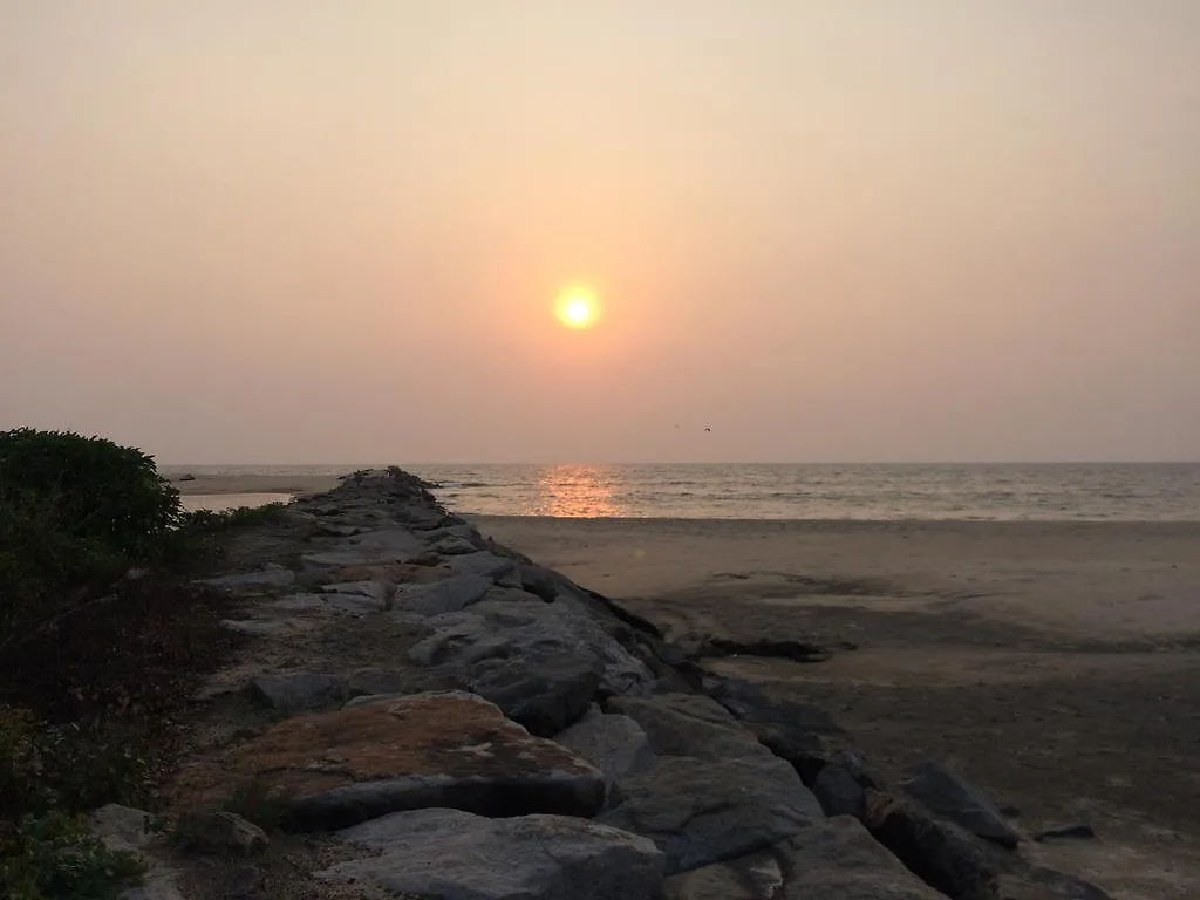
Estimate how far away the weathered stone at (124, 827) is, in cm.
336.1
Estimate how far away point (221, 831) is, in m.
3.250
